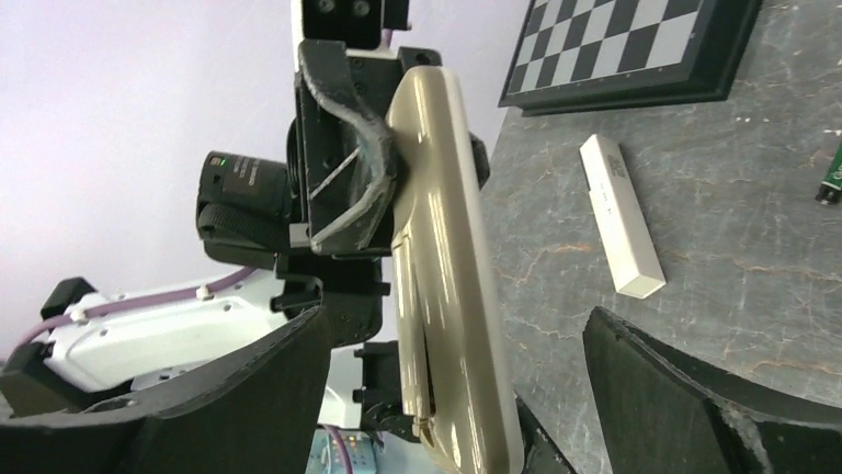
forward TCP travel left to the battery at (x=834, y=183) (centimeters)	10.6
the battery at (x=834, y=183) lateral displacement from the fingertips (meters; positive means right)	+0.197
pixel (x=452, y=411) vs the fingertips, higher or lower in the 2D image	lower
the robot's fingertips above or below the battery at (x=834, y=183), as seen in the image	below
